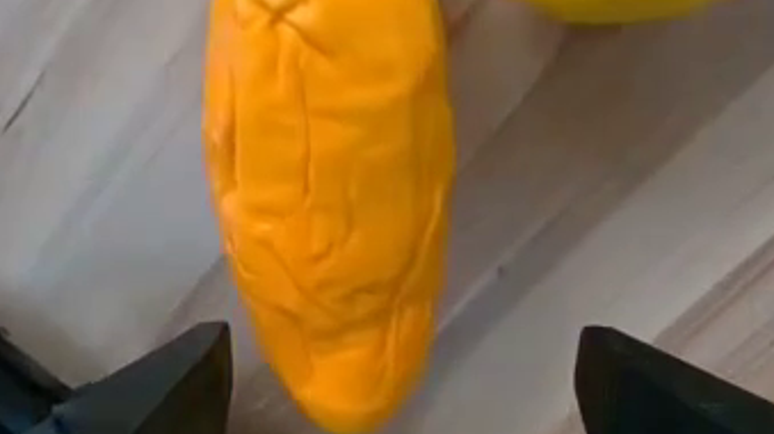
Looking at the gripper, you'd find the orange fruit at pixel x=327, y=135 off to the left in this shot.
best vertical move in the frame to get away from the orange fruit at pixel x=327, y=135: down
